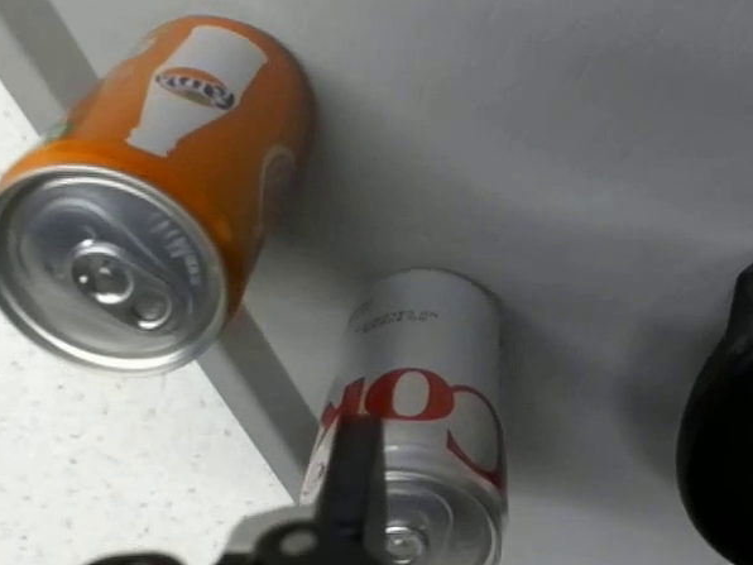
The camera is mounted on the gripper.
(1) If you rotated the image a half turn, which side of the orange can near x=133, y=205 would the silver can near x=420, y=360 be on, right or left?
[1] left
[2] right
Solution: [1] left
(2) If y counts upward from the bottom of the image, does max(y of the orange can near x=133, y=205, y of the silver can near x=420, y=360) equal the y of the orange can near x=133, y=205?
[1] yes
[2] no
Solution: [1] yes
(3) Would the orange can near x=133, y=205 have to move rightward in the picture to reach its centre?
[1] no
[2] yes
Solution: [2] yes
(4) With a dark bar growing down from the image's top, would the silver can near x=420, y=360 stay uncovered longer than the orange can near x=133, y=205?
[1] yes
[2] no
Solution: [1] yes
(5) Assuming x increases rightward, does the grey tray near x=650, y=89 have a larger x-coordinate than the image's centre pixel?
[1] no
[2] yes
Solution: [2] yes
